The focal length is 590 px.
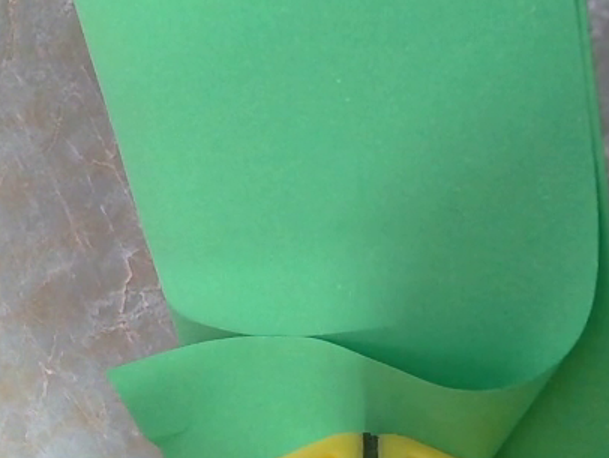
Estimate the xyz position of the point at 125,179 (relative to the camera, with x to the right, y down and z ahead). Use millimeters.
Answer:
(-37, -10, 129)

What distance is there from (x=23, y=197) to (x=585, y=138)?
16.5cm

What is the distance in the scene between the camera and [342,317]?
0.294ft

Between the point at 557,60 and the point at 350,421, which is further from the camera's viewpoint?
the point at 350,421

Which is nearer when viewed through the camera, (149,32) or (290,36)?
(290,36)

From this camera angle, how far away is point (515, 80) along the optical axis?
58 mm

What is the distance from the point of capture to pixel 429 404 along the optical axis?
3.19 inches

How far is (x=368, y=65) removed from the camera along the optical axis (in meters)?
0.072

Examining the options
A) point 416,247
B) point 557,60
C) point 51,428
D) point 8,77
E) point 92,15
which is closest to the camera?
point 557,60

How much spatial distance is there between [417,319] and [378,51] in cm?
3.5

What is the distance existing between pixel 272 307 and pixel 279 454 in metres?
0.032

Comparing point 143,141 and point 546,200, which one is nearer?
point 546,200

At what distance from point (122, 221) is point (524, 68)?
10.1cm

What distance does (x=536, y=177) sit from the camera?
0.195 feet

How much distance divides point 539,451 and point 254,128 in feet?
0.199

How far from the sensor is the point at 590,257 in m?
0.057

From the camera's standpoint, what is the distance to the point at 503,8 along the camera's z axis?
0.187ft

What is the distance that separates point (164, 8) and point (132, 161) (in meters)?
0.035

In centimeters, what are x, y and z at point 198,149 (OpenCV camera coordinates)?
(-1.8, -1.4, 10.4)

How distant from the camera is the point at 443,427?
8.0cm

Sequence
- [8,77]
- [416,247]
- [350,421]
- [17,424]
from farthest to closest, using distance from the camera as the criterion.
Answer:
[17,424]
[8,77]
[350,421]
[416,247]

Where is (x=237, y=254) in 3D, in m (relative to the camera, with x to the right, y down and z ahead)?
(-0.012, 0.005, 0.106)

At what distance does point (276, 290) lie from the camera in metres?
0.100
